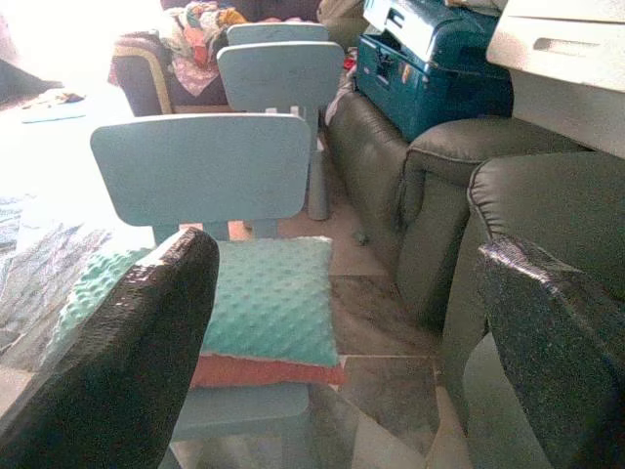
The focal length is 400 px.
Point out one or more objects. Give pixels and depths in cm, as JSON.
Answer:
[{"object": "pillow", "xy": [269, 303], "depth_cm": 57.5}]

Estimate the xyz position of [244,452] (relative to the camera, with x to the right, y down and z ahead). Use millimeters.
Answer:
(-145, 498, 844)

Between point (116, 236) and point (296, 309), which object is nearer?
point (296, 309)

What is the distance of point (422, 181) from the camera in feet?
2.91

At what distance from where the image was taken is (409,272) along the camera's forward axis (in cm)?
102.9

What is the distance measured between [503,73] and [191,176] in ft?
2.30

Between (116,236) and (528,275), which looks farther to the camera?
(116,236)

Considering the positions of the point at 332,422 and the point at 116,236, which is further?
the point at 116,236

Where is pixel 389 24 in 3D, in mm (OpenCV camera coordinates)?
(220, -559, 1121)

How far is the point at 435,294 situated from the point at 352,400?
321mm

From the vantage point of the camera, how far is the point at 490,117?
0.86m

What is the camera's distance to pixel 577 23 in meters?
0.65

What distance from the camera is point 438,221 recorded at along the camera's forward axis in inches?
33.47

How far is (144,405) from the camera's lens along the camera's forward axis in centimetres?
6.5

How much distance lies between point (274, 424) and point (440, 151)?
580mm

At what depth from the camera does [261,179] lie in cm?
72.5

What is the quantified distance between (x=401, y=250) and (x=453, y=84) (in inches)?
17.12

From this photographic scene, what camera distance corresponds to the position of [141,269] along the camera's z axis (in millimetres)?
75
